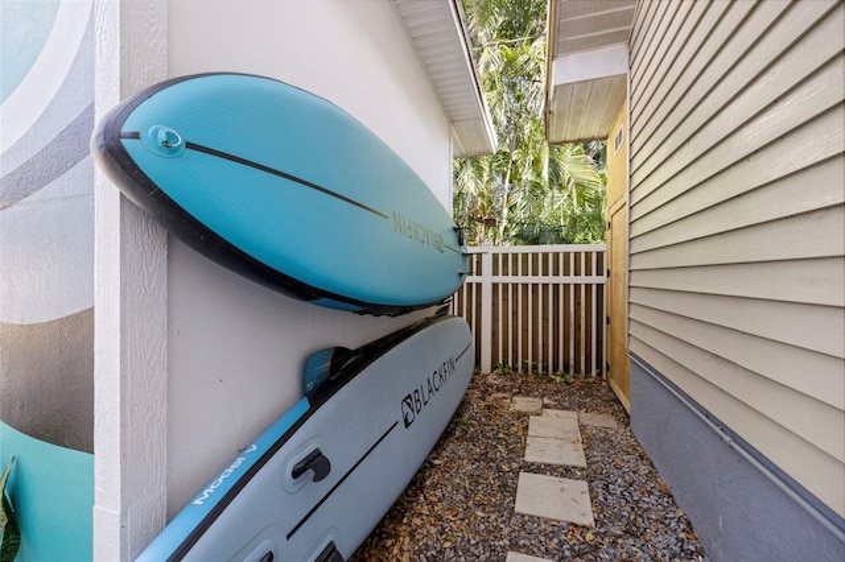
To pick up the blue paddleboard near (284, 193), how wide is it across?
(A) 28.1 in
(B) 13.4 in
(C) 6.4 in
A
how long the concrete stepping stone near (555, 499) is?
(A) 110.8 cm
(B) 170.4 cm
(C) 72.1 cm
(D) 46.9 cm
D
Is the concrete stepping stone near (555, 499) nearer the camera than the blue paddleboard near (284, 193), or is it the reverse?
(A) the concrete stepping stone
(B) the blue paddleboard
B
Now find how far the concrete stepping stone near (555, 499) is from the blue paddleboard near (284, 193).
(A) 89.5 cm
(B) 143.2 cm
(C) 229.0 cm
C
